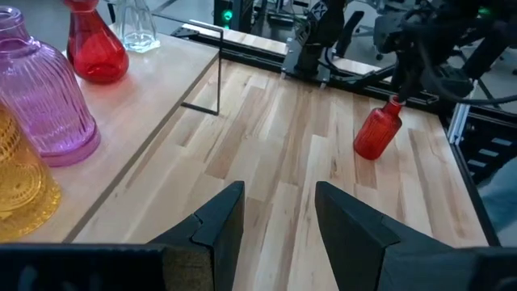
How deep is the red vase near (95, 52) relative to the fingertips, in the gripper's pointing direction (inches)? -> Around 9.5 inches.
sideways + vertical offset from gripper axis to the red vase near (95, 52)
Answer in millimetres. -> 213 millimetres left / 57 millimetres up.
